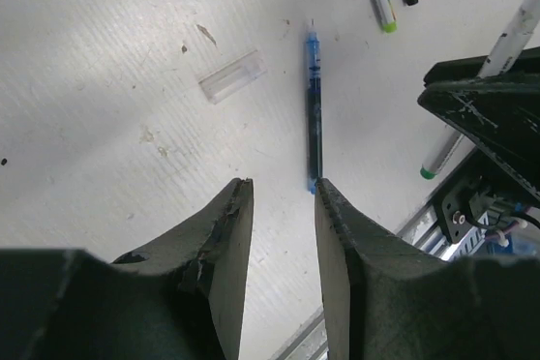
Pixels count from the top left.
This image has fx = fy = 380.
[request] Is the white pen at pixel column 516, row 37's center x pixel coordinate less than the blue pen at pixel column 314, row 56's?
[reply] no
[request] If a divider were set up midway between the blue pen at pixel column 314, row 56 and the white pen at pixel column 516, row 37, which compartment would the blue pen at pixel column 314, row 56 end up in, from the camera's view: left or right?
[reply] left
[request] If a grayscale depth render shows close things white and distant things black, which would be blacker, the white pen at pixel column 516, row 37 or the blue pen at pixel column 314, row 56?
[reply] the blue pen
